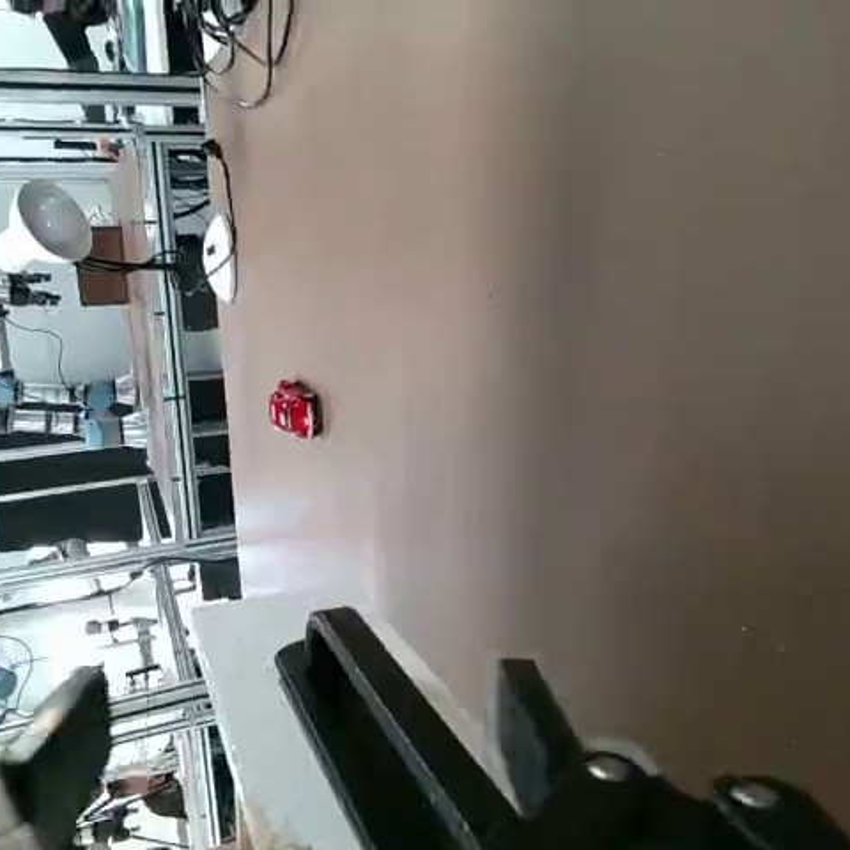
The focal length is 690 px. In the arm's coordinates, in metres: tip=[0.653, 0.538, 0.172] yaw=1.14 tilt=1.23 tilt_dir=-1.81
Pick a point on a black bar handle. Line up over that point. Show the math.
Black bar handle: pixel (392, 726)
Where the gripper would land: (846, 544)
Gap right in the image ≈ -0.007 m
Gap up in the image ≈ -0.028 m
Image right, in the arm's axes = (cos(yaw), sin(yaw)) = (cos(1.14), sin(1.14)) = (0.418, 0.909)
Image up, in the arm's axes = (-sin(yaw), cos(yaw)) = (-0.909, 0.418)
Move = gap right × image right + gap up × image up = -0.007 × (0.418, 0.909) + (-0.028) × (-0.909, 0.418) = (0.023, -0.018) m
Target = tip + move = (0.653, 0.538) + (0.023, -0.018) = (0.676, 0.520) m
Distance to move = √(0.023² + (-0.018)²) = 0.029 m
Lined up before the move (within 0.02 m)? 0.029 ≥ 0.02, so no
